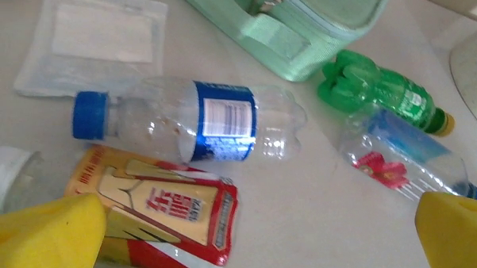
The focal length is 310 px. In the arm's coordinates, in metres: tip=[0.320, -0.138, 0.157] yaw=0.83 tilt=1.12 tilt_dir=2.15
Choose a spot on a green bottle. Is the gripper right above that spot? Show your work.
Green bottle: pixel (355, 83)
Spot straight below the gripper: (182, 248)
Offset right in the image ≈ 0.149 m
Offset up in the image ≈ 0.154 m
Image right, in the arm's axes = (cos(yaw), sin(yaw)) = (cos(0.83), sin(0.83)) = (0.675, 0.738)
Image up, in the arm's axes = (-sin(yaw), cos(yaw)) = (-0.738, 0.675)
Move = offset right × image right + offset up × image up = 0.149 × (0.675, 0.738) + 0.154 × (-0.738, 0.675) = (-0.013, 0.214) m
New position = tip + move = (0.320, -0.138) + (-0.013, 0.214) = (0.307, 0.076) m
Length of the move = √((-0.013)² + 0.214²) = 0.214 m
Lined up (within 0.02 m)? 0.214 ≥ 0.02, so no
